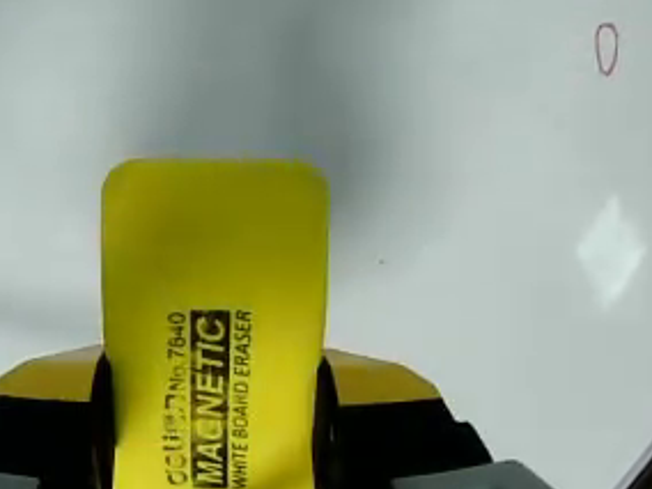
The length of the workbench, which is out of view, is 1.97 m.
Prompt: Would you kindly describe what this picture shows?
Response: A yellow magnetic whiteboard eraser sits between black and yellow gripper fingers in front of a whitish board with a small red oval drawn on it.

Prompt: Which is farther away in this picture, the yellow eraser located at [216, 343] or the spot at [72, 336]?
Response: the spot at [72, 336]

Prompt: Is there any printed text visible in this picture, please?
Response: Yes, there is printed text visible.

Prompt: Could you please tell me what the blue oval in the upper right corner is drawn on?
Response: The oval is red, on a whitish surface.

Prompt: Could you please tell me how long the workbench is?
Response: The workbench is 1.97 m long.

